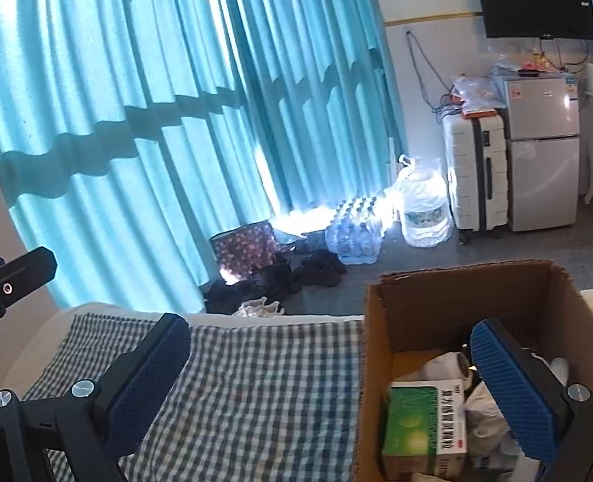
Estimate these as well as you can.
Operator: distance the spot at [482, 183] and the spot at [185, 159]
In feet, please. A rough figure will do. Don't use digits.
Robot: five feet
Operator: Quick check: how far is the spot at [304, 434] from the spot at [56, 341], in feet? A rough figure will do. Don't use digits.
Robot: two feet
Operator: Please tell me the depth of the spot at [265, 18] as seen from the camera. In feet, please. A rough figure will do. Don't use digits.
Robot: six feet
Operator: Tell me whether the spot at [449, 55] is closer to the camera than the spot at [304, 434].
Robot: no
